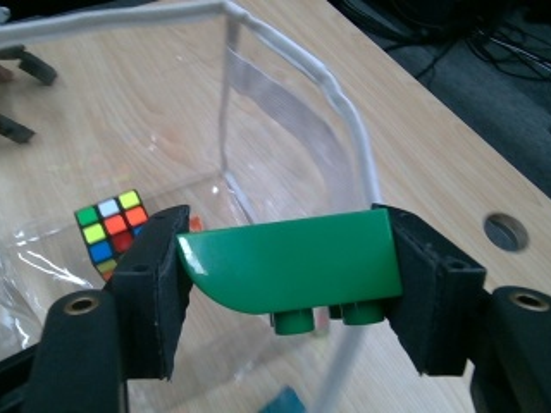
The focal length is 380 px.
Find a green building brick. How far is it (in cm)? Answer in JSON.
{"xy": [293, 262], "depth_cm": 8.3}
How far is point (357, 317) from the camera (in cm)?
8.6
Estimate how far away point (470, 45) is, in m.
1.655
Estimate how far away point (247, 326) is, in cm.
33.2
